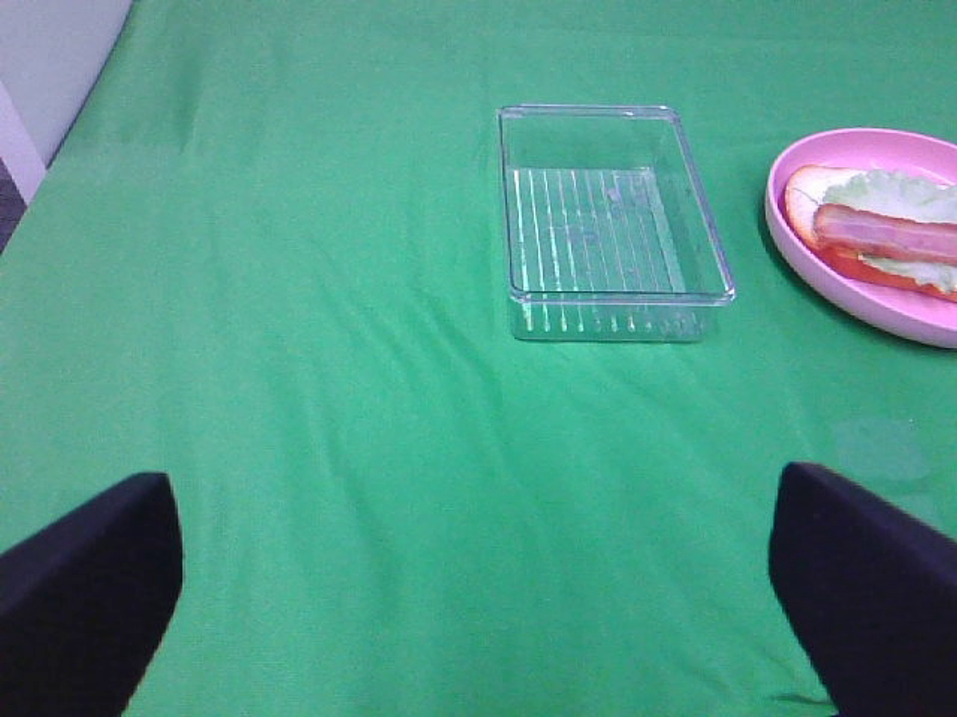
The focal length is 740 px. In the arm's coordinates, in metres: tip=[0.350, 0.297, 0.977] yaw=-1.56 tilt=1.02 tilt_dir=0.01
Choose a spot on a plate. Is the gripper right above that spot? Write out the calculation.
Plate: pixel (918, 317)
Where the gripper would land: below the picture
Offset right in the picture ≈ 0.279 m
Offset up in the picture ≈ 0.234 m
Picture right, in the arm's axes = (cos(yaw), sin(yaw)) = (cos(-1.56), sin(-1.56)) = (0.011, -1.000)
Picture up, in the arm's axes = (-sin(yaw), cos(yaw)) = (1.000, 0.011)
Move = offset right × picture right + offset up × picture up = 0.279 × (0.011, -1.000) + 0.234 × (1.000, 0.011) = (0.237, -0.276) m
Goal = tip + move = (0.350, 0.297) + (0.237, -0.276) = (0.587, 0.021) m
Length of the move = √(0.237² + (-0.276)²) = 0.364 m
Lined up (within 0.02 m)? 0.364 ≥ 0.02, so no
